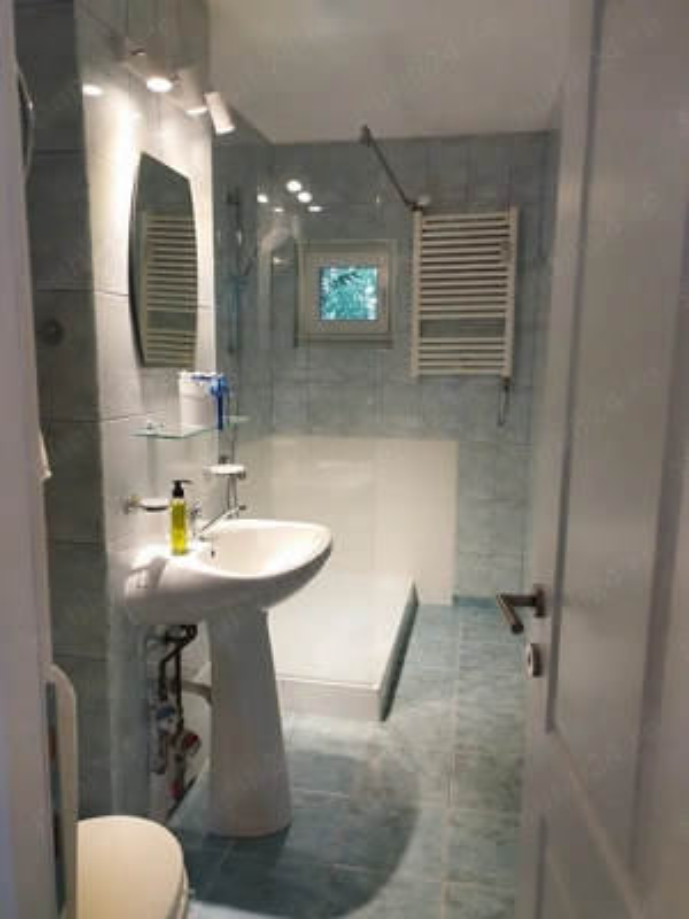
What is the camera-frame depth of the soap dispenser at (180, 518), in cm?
203.6
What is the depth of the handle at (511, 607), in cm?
103.5
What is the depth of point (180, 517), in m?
2.014
